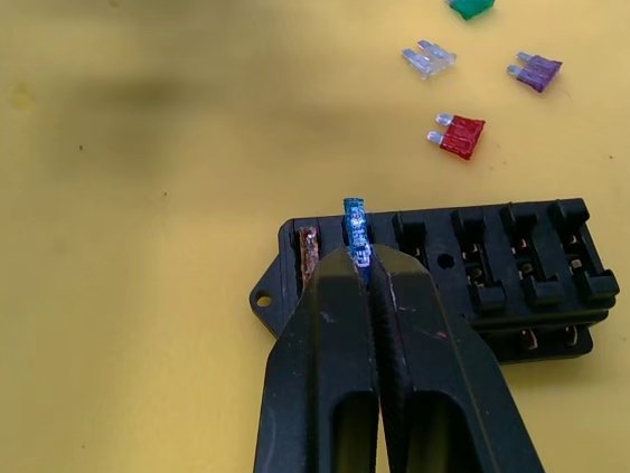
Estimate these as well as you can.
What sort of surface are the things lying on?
A plain yellow surface
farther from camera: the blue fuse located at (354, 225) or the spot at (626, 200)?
The spot at (626, 200).
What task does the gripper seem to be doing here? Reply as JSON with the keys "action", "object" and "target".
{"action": "insert or remove", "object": "blue blade fuse", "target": "black fuse holder"}
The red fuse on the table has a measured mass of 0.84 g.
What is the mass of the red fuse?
The red fuse has a mass of 0.84 g.
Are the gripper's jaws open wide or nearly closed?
Nearly closed
